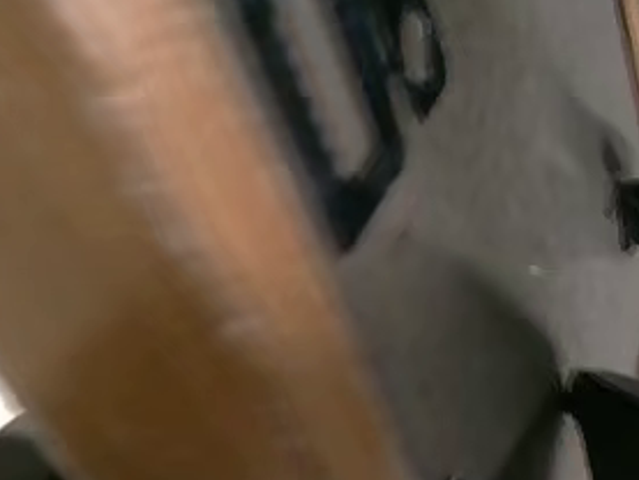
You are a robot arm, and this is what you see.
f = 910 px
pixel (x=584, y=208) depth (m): 0.13
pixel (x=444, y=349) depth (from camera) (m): 0.08
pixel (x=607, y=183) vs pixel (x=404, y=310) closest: pixel (x=404, y=310)
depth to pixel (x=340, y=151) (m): 0.06
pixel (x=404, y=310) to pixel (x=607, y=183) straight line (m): 0.08
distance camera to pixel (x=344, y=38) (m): 0.07
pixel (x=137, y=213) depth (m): 0.05
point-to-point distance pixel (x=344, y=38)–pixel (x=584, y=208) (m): 0.07
